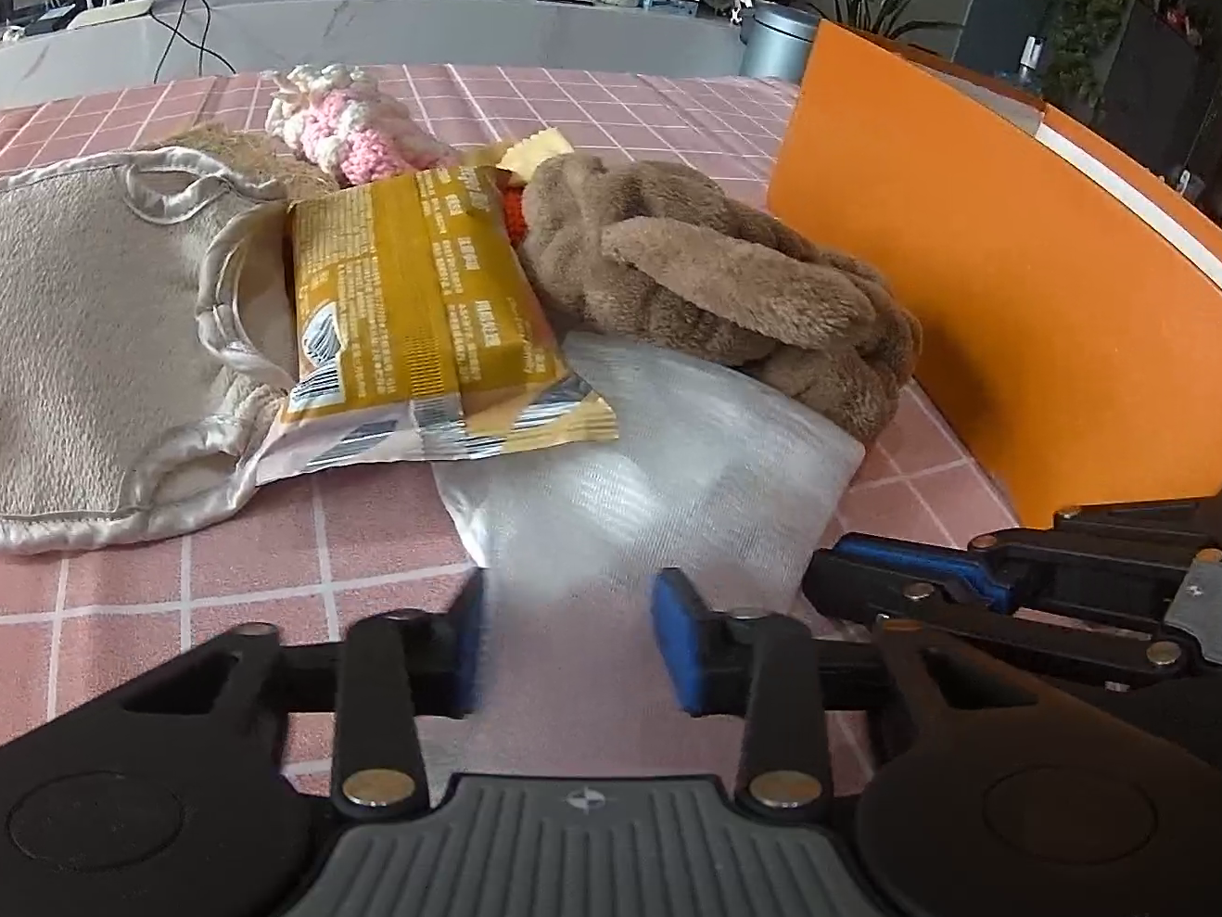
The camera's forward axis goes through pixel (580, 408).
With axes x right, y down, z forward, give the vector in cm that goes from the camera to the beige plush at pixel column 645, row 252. 1.5, -4.2, 16.9
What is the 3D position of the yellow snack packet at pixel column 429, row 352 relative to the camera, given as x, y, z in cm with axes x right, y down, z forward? -3.8, -1.7, 16.7
